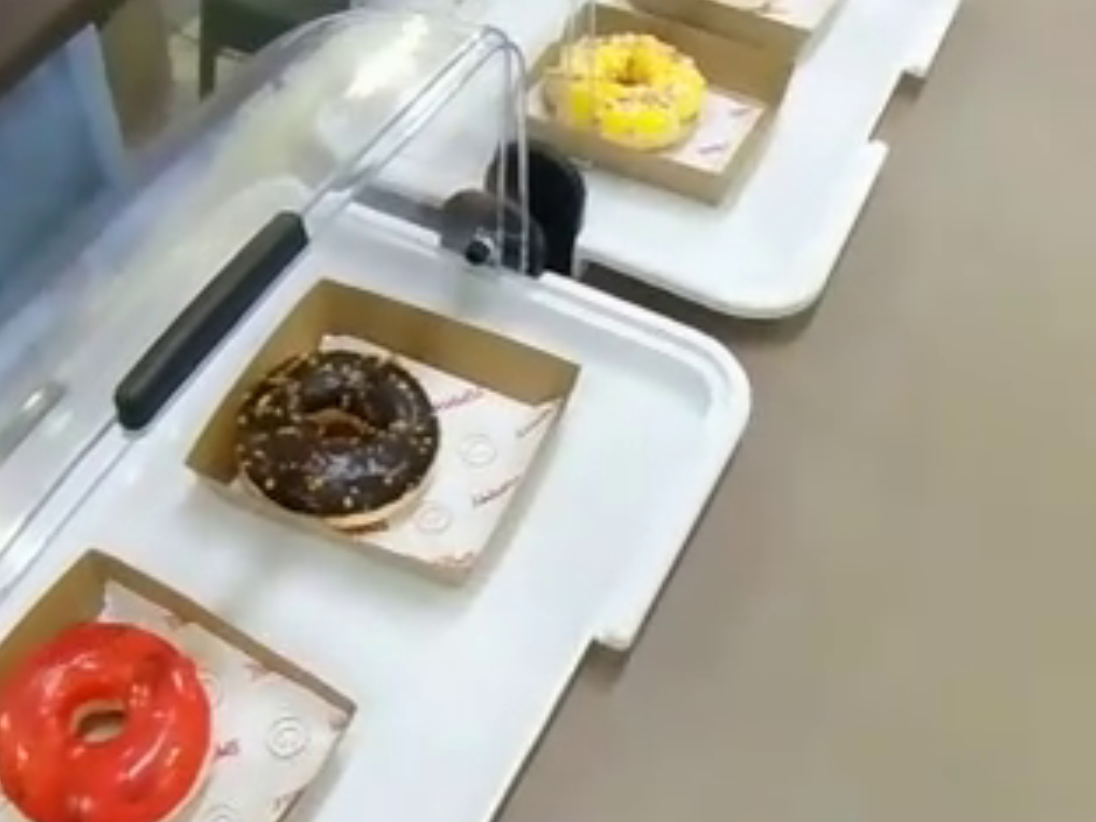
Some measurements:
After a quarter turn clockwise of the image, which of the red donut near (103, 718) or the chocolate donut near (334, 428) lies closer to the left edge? the red donut
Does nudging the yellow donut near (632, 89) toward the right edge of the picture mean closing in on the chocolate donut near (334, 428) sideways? no
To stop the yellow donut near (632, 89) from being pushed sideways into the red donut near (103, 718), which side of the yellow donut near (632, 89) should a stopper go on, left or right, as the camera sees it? left
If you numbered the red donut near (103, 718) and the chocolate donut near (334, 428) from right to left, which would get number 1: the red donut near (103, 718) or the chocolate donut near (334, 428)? the chocolate donut
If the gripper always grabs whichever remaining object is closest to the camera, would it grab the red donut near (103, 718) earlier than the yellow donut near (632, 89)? yes
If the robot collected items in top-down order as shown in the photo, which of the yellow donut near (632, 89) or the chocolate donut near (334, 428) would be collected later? the chocolate donut
